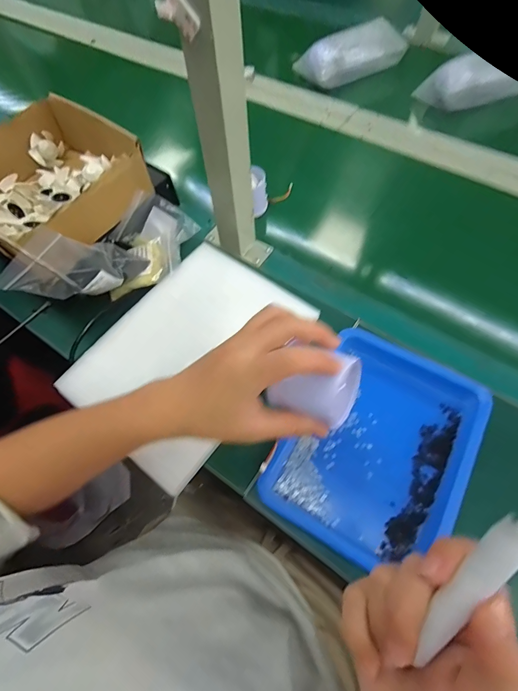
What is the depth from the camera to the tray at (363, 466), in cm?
36.5
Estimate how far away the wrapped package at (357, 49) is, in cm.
70.2
